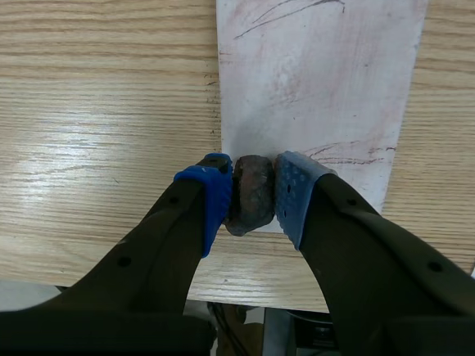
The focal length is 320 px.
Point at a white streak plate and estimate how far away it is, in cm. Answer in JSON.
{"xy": [319, 70], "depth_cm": 9.7}
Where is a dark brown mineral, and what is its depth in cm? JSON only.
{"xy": [251, 202], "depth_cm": 12.8}
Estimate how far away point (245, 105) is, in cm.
10.4
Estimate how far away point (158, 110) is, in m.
0.124
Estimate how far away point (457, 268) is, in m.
0.077
